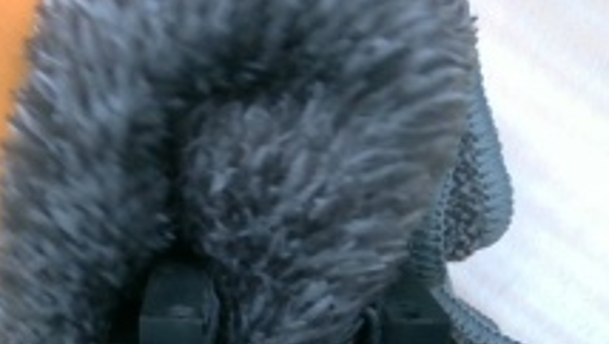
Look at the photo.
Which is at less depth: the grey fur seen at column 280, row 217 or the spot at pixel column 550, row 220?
the grey fur seen at column 280, row 217
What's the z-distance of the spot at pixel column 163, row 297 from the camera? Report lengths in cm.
7.7cm
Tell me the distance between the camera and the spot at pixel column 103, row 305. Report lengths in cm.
8.4cm
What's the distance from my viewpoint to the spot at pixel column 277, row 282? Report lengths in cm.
7.8cm
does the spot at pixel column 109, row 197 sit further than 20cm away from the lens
no
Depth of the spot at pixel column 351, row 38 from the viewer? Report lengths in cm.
7.8cm
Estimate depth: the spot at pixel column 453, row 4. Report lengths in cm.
8.5cm
